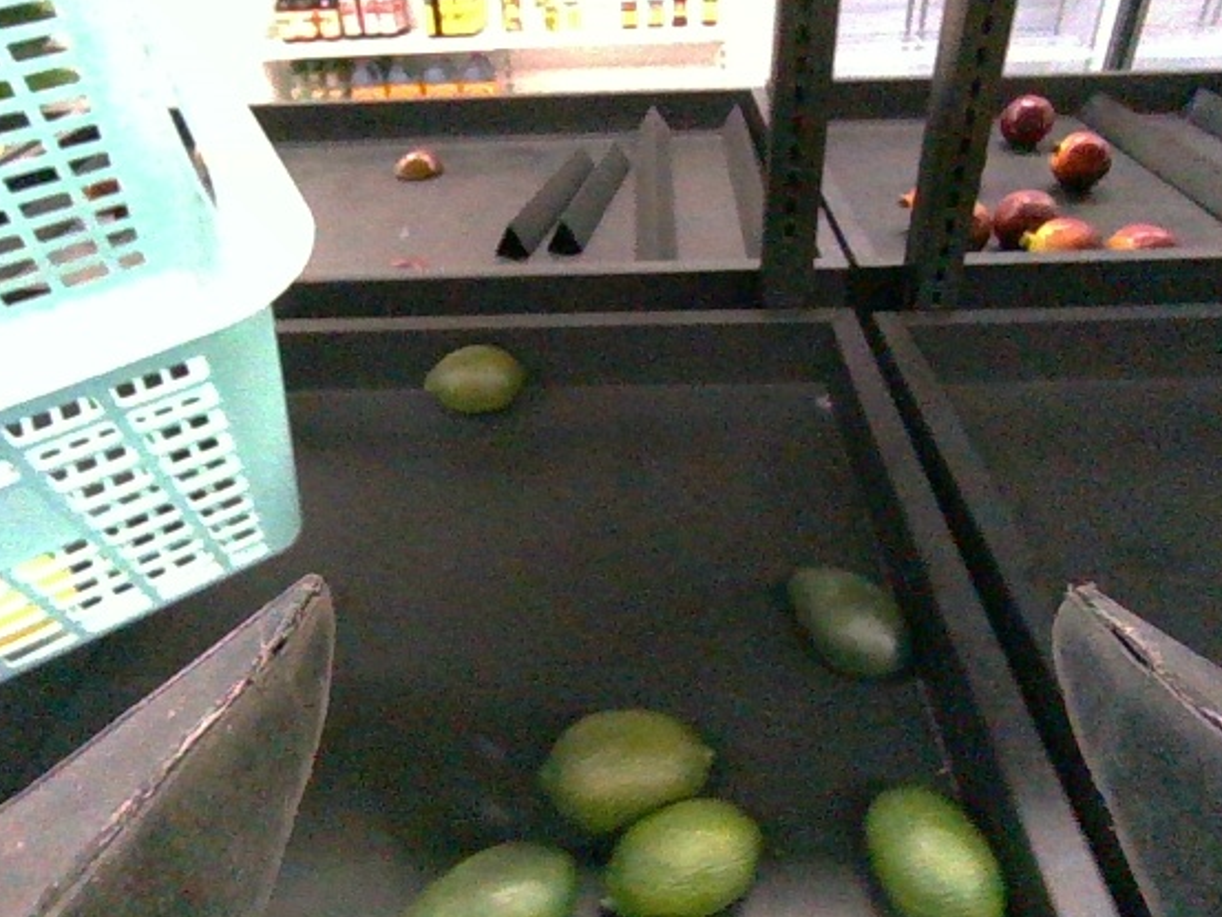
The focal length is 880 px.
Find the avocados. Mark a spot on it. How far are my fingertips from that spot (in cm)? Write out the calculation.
Where the fingertips would meet: at (690, 614), depth ~ 10.0 cm
Avocados: at (624, 767), depth ~ 49.4 cm
Forward = object depth - fingertip depth = 49.4 - 10.0 = 39.4 cm
Right of the fingertips ~ -0.6 cm
Down from the fingertips ~ 17.5 cm
Total distance = sqrt(forward**2 + right**2 + down**2) = sqrt(39.4**2 + (-0.6)**2 + 17.5**2) = 43.1 cm
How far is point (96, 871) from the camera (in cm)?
6.2
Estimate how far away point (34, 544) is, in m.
0.307
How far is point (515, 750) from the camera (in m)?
0.557
